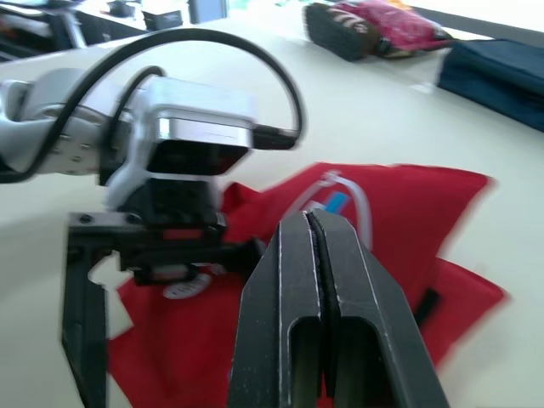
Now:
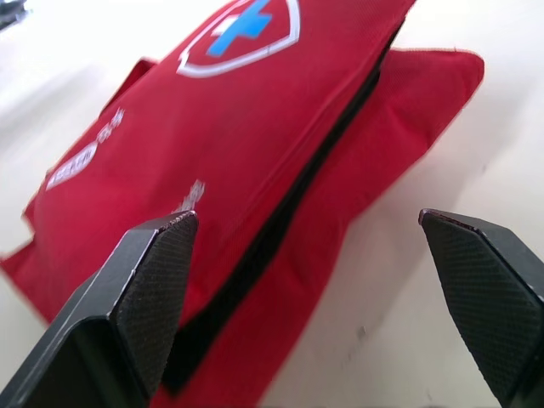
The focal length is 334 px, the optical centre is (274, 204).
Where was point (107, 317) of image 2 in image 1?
on the gripper
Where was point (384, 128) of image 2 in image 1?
[439, 334]
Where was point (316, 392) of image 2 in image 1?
out of view
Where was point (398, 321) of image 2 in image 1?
out of view
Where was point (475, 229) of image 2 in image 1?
on the gripper
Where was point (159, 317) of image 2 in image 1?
on the gripper
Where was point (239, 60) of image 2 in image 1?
hidden
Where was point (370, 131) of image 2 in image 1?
[430, 333]
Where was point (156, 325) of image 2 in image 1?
on the gripper
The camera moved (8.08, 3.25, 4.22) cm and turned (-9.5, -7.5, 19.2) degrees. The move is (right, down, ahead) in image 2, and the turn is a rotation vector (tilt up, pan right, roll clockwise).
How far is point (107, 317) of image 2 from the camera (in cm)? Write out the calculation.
In image 1: it moves with the camera, so can't triangulate
Depth by eye ≈ 5.5 cm
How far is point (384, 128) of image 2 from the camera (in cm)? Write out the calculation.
In image 1: (439, 334)
Lens distortion: small
Without the rotation = (439, 334) rotated by (9.5, 7.5, -19.2) degrees = (516, 212)
Parallax in x = 516 - 384 = 132 px
Pixels from centre = 516 - 274 = 242 px
Depth = (focal length * move right - pixels from centre * move ahead) / parallax = (334 * 8.08 - 242 * 4.22) / 132 = (2698.72 - 1021.24) / 132 = 1677.48 / 132 = 12.7 cm
